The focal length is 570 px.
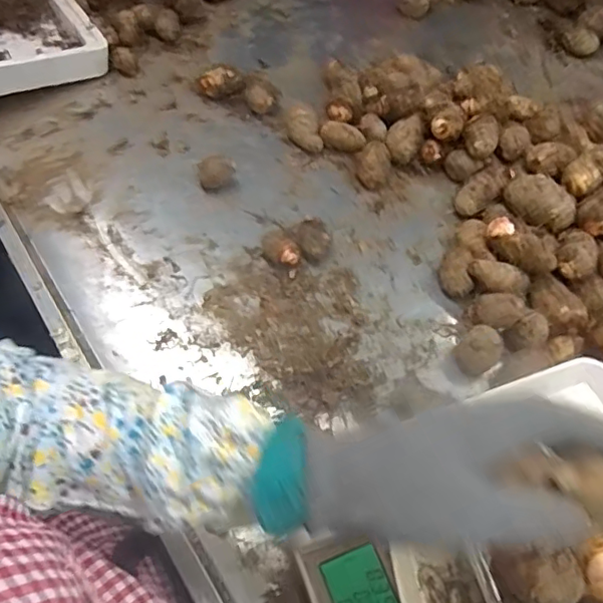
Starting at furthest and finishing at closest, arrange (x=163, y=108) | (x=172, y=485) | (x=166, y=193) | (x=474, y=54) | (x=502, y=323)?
(x=474, y=54) > (x=163, y=108) > (x=166, y=193) > (x=502, y=323) > (x=172, y=485)

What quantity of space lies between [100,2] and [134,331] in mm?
612

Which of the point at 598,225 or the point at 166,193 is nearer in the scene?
the point at 598,225

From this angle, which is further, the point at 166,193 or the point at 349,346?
the point at 166,193

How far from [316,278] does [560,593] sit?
397 millimetres

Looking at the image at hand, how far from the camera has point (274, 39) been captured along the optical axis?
2.963 feet

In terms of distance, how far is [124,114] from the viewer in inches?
31.01

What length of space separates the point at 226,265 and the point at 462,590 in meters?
0.40

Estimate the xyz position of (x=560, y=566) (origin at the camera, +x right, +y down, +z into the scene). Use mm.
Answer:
(145, 149, 338)

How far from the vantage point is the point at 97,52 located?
795mm

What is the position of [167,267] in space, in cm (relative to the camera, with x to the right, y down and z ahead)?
(-15.6, -4.0, 65.2)

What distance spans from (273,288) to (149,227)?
0.565 feet

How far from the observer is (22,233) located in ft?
2.14

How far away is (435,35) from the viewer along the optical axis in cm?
94.4

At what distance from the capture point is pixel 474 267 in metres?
0.62

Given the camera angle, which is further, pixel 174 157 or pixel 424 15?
pixel 424 15

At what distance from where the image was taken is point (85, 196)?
70.4cm

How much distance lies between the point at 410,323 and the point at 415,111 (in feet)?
0.97

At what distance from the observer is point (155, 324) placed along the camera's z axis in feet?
2.02

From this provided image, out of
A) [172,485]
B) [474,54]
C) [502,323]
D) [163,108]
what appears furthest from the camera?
[474,54]

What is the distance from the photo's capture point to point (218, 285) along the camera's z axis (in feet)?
2.12

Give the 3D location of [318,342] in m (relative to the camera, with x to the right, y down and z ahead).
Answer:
(0.017, 0.044, 0.616)

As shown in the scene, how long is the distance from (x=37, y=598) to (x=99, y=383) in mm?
131
